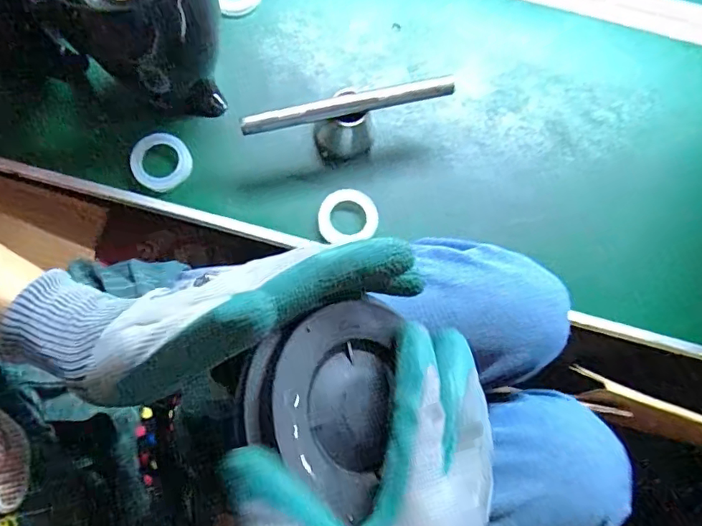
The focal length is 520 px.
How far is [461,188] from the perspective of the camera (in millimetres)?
544

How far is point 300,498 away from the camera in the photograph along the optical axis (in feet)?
0.679

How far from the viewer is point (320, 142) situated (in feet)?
1.747

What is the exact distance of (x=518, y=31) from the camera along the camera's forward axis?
0.584m

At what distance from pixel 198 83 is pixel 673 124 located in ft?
1.625

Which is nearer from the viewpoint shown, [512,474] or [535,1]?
[512,474]

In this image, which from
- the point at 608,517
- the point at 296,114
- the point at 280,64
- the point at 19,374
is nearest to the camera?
the point at 19,374

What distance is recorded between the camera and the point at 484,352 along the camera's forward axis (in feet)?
1.237

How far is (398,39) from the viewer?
562 mm

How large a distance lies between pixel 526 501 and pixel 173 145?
0.429 metres

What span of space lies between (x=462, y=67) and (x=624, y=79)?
17.7 cm

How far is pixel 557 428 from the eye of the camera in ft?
1.246

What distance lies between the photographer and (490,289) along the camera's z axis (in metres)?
0.382

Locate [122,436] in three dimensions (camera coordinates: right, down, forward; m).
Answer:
(-0.149, 0.113, 0.322)

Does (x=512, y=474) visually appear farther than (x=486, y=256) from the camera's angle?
No

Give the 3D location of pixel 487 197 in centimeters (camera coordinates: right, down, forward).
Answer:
(14.0, -6.8, 54.8)

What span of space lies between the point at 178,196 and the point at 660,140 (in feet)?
1.653

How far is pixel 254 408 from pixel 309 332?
0.146 feet

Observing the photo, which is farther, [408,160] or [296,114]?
[408,160]

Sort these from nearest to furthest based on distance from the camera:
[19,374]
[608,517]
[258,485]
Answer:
[258,485]
[19,374]
[608,517]

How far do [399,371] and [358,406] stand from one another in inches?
1.08

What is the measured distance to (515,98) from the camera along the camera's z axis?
0.563 meters

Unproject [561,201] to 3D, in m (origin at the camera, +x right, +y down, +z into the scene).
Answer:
(0.215, -0.063, 0.555)
